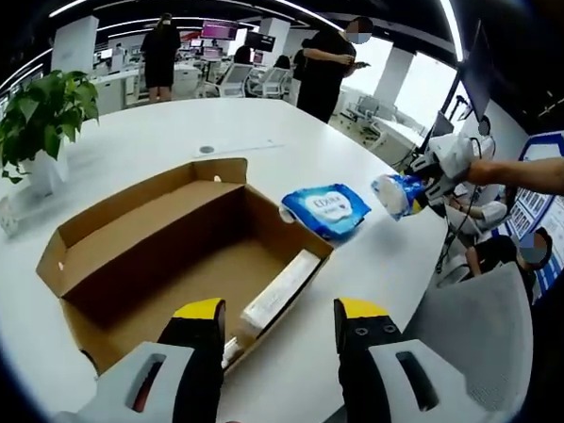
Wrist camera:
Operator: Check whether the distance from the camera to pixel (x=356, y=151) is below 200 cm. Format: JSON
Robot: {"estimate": true}
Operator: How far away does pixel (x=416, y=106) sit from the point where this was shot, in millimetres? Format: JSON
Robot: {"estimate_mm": 3468}
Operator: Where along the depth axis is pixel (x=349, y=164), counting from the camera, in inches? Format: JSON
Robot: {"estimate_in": 25.5}
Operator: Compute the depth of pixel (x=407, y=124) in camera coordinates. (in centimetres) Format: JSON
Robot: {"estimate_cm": 376.6}
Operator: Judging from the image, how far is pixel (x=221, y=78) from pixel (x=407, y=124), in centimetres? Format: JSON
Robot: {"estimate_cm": 418.7}
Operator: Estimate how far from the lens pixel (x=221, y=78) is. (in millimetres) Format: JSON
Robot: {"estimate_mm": 2042}
